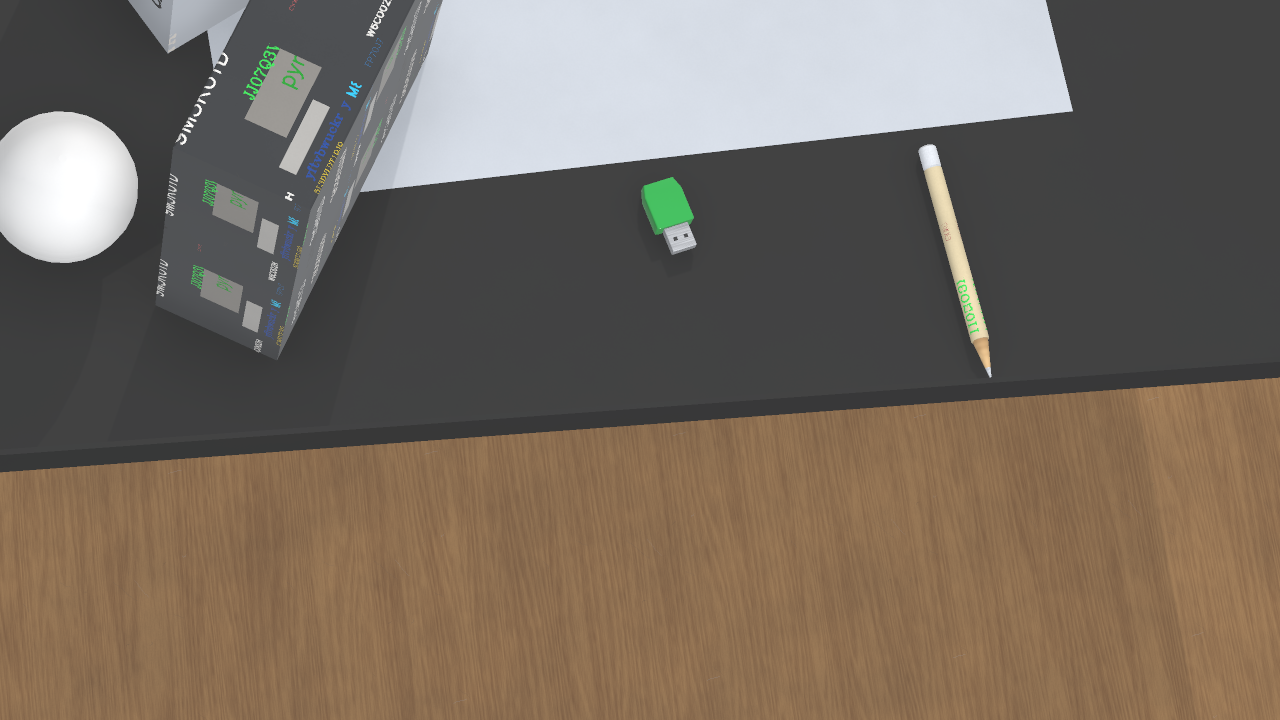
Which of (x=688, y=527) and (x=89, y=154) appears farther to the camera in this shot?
(x=688, y=527)

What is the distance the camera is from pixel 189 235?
140.3cm

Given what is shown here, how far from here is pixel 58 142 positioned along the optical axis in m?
1.444

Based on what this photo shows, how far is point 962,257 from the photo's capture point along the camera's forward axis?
1565 mm

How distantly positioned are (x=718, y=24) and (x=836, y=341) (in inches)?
6.55

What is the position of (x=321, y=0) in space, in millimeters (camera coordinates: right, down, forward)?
(-129, -146, 1355)

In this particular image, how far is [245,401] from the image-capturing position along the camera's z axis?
4.887ft

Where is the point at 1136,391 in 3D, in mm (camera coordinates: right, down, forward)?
(366, 23, 2458)

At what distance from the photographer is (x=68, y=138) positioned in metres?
1.446

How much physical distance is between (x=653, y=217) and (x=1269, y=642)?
3.324ft

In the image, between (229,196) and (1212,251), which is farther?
(1212,251)

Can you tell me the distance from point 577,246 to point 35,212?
253 millimetres

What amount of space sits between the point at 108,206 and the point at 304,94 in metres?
0.152

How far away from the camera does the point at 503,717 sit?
229.5 cm

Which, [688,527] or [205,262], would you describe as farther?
[688,527]

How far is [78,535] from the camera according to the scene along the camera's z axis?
228.4 centimetres

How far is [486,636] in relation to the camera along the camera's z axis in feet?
7.583
